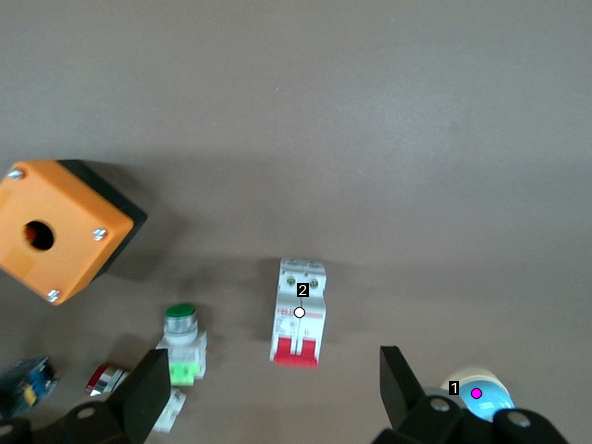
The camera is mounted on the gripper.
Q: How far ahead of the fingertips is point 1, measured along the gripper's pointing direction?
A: About 0.142 m.
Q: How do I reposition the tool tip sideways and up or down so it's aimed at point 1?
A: 0.173 m to the right, 0.111 m down.
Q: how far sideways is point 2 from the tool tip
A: 0.012 m to the right.
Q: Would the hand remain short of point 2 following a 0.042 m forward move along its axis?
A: Yes.
